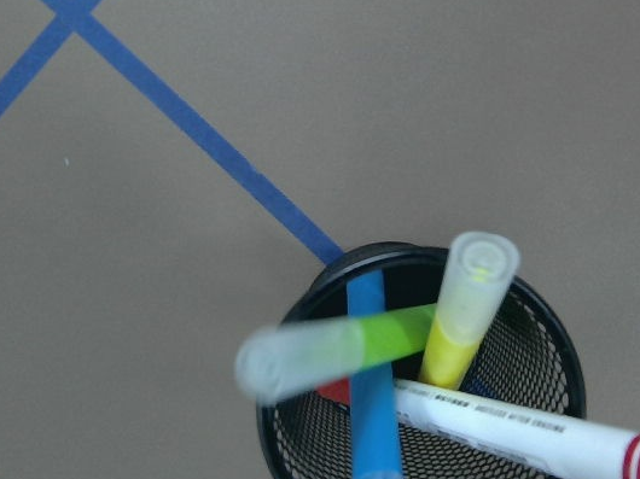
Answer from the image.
distance from camera to pixel (536, 162) in metres? Just the number. 0.24
What distance is pixel (575, 406) from the camera at in metres? Just the number. 0.16
In this image, is pixel (243, 292) over 0.5 metres away from the camera? (Y/N) N
Relative to the camera, is pixel (60, 280) farther off than pixel (286, 390)? (Y/N) Y
At what distance from the camera does pixel (431, 145) appear in metres? Just the number. 0.24
